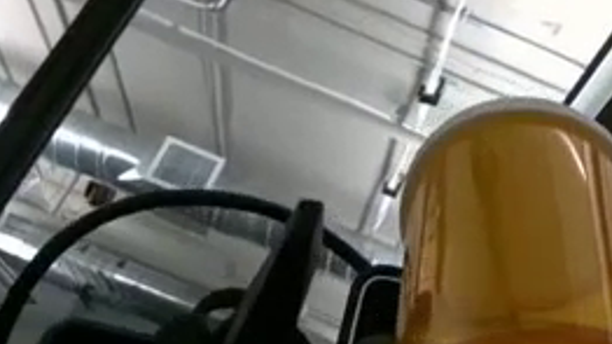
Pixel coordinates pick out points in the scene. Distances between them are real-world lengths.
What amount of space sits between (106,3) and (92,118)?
483.7cm

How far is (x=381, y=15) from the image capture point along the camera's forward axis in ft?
11.04

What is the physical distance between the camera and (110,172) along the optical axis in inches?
217.77

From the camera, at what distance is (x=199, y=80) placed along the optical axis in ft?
14.86

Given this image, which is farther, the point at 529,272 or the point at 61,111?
the point at 61,111

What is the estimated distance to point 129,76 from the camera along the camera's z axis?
4.90 metres

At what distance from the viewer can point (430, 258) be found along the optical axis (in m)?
0.11

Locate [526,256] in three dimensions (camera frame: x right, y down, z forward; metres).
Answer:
(0.030, 0.011, 0.099)

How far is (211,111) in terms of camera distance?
4794mm

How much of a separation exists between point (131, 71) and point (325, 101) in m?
1.39

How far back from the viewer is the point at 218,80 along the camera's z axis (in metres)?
4.42

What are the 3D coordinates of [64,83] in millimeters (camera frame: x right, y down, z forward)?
(-223, -82, 786)

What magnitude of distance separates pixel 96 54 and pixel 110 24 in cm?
3.6

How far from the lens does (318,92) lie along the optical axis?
13.026ft

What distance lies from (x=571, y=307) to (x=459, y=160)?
43mm

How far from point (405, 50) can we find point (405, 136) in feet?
1.83

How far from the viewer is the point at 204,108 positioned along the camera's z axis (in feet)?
15.83

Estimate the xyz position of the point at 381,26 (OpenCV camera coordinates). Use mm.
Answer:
(351, -647, 3455)
